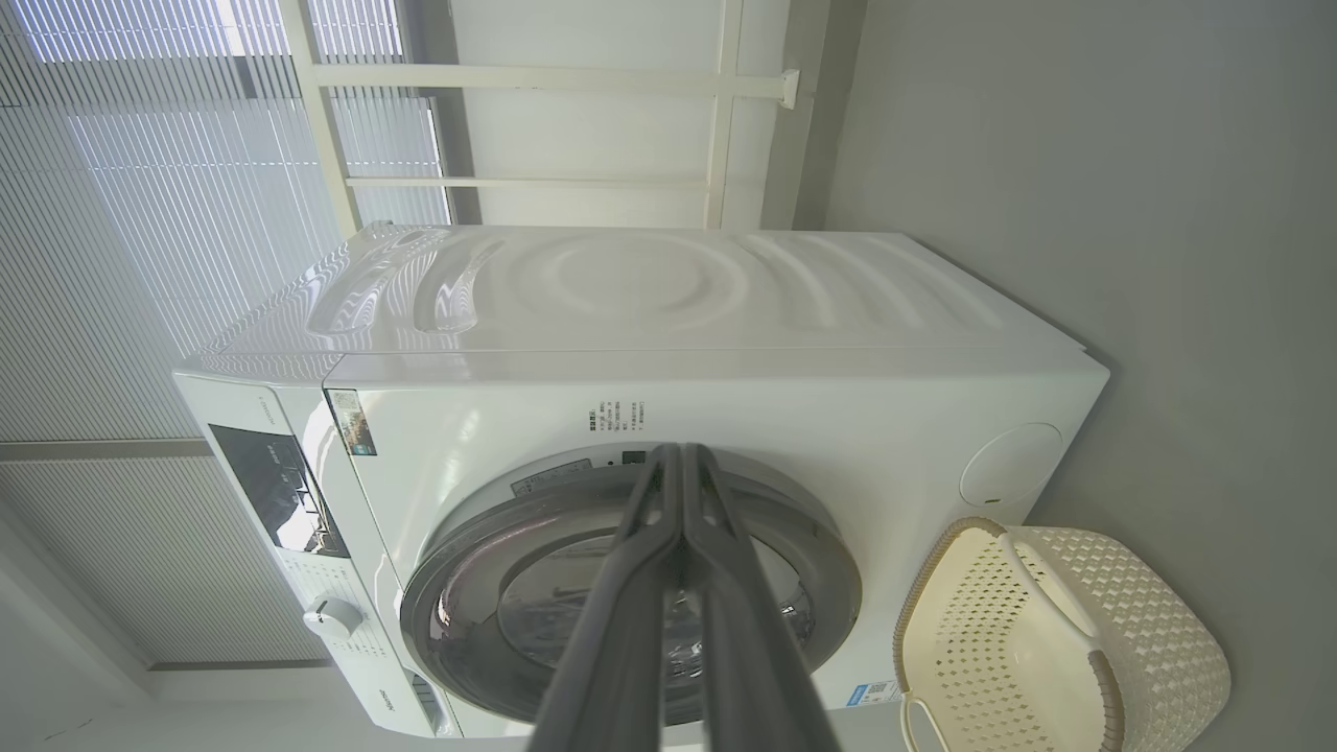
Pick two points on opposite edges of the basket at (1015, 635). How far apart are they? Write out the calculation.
Actual size: about 30.3 cm
Endpoints: (895, 635), (1211, 635)
Size in pixels = 1211 - 895 = 316 px
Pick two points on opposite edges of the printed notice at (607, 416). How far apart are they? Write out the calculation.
Actual size: about 4.8 cm
Endpoints: (587, 416), (644, 416)
Size in pixels = 644 - 587 = 57 px
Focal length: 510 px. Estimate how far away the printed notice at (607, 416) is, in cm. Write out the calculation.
Distance from the camera = focal length * actual size / size in pixels = 510 * 4.8 / 57 = 42.9 cm
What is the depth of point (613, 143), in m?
1.230
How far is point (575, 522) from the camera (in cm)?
43.7
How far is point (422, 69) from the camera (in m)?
1.031
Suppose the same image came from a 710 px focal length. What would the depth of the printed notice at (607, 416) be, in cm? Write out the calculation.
Distance from the camera = focal length * actual size / size in pixels = 710 * 4.8 / 57 = 59.8 cm
